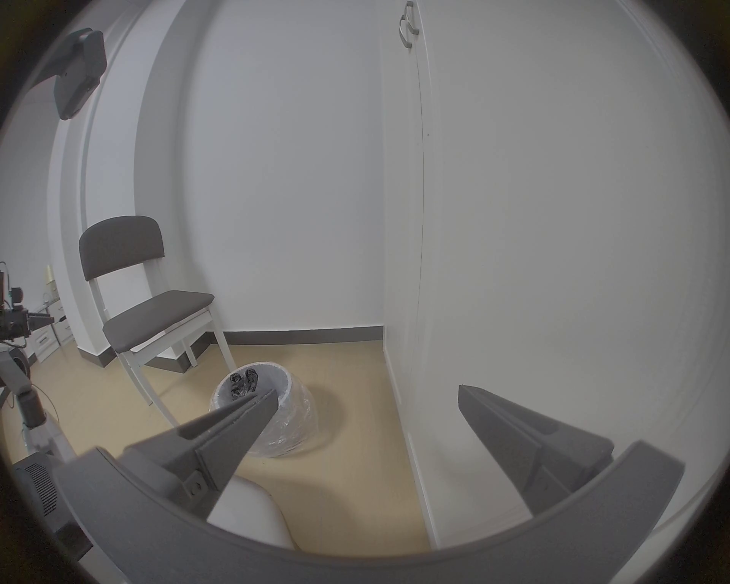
Prompt: Along the optical axis, what's the offset from the spot at pixel (506, 280) to the spot at pixel (427, 240)?
A) 0.249 metres
B) 0.372 metres
C) 0.166 metres
D) 0.557 metres
Response: C) 0.166 metres

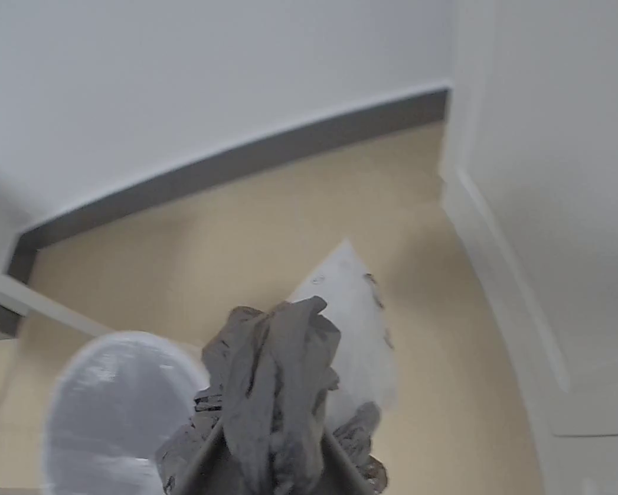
Prompt: Along the optical axis, what's the offset from the spot at pixel (530, 165) to the spot at pixel (16, 85)?
A) 0.053 metres
B) 0.200 metres
C) 0.103 metres
Response: C) 0.103 metres

